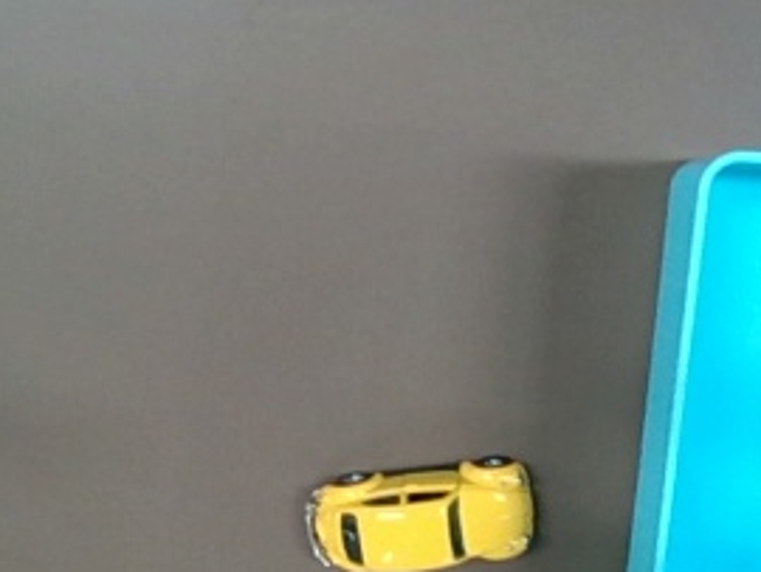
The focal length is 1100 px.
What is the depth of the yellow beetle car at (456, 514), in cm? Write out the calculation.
True span ≈ 10.7 cm
Edges: (311, 533), (535, 505)
Span in pixels = √((535 - 311)² + (533 - 505)²) = 226 px
Depth = focal length × true span / span in pixels = 1100 × 10.7 / 226 = 52.1 cm
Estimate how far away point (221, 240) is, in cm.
51.0
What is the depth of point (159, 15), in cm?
48.7
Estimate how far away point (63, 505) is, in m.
0.545
